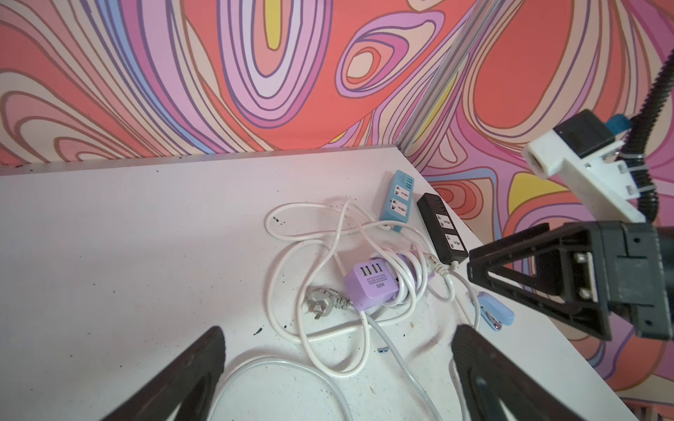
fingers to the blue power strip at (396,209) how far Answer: 415 millimetres from the fingertips.
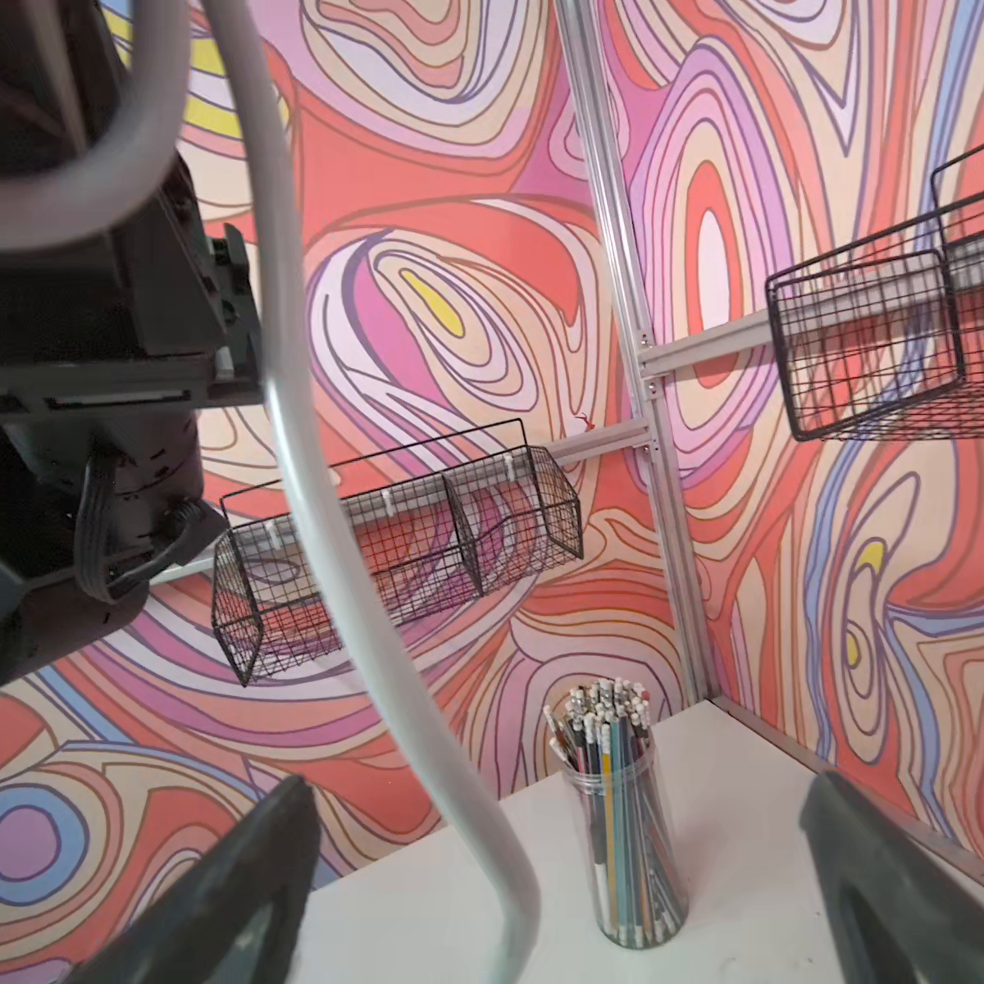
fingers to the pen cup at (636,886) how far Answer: 440 millimetres from the fingertips.
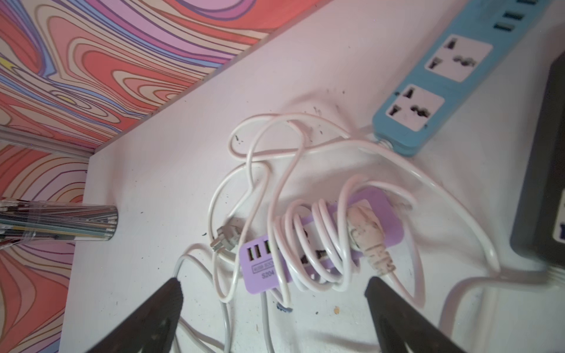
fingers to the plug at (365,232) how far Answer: 89 millimetres from the fingertips.
